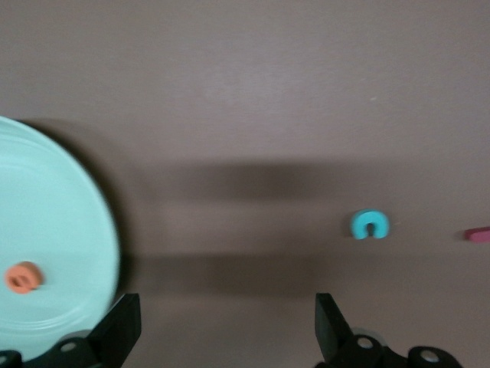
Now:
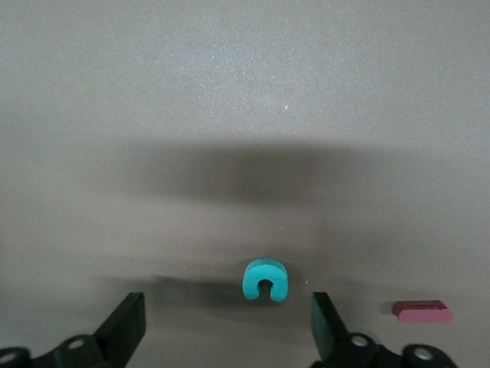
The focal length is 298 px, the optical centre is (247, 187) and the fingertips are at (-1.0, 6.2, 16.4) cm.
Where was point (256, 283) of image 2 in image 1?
[364, 226]
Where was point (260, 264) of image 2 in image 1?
[365, 212]
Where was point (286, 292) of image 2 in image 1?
[387, 231]
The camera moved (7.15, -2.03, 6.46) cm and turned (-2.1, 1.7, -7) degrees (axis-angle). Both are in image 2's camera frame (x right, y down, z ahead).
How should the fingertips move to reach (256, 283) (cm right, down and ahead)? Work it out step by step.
In image 1: (364, 226)
Lens distortion: small
With the camera's turn undone = (364, 226) rotated by (2.1, -1.7, 7) degrees = (349, 228)
Parallax in x = 349 − 256 = 93 px
Pixels from centre = 349 − 247 = 102 px
Depth = (focal length × move right − pixels from centre × move ahead) ÷ parallax = (298 × 7.15 − 102 × 6.46) ÷ 93 = (2130.7 − 658.92) ÷ 93 = 1471.78 ÷ 93 = 15.8 cm
Right of the camera = (x − centre x) × depth ÷ focal length = (256 − 247) × 15.8 ÷ 298 = 0.5 cm
Down from the camera = (y − centre y) × depth ÷ focal length = (283 − 187) × 15.8 ÷ 298 = 5.1 cm
From the fingertips = (right, down, depth) − fingertips = (0.5, 5.1, 15.8) − (-1.0, 6.2, 16.4) = (1.5, -1.1, -0.6) cm
Between the fingers? maybe
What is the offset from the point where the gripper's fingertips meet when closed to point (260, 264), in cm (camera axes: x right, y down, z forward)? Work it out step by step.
In image 1: (365, 212)
Lens distortion: small
With the camera's turn undone = (365, 212) rotated by (2.1, -1.7, 7) degrees = (351, 214)
Parallax in x = 351 − 260 = 91 px
Pixels from centre = 351 − 247 = 104 px
Depth = (focal length × move right − pixels from centre × move ahead) ÷ parallax = (298 × 7.15 − 104 × 6.46) ÷ 91 = (2130.7 − 671.84) ÷ 91 = 1458.86 ÷ 91 = 16.0 cm
Right of the camera = (x − centre x) × depth ÷ focal length = (260 − 247) × 16.0 ÷ 298 = 0.7 cm
Down from the camera = (y − centre y) × depth ÷ focal length = (264 − 187) × 16.0 ÷ 298 = 4.1 cm
From the fingertips = (right, down, depth) − fingertips = (0.7, 4.1, 16.0) − (-1.0, 6.2, 16.4) = (1.7, -2.1, -0.4) cm
Between the fingers? no
